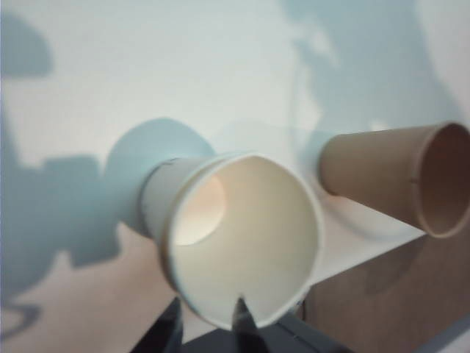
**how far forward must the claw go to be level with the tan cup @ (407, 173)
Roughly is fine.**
115 millimetres.

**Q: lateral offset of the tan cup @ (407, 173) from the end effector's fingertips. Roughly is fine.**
109 millimetres right.

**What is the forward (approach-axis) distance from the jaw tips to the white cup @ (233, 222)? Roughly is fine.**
125 millimetres.

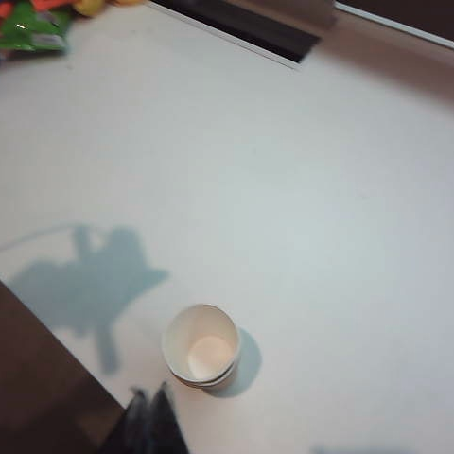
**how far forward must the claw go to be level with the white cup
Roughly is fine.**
294 millimetres.

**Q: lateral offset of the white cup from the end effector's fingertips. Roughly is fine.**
12 millimetres right.

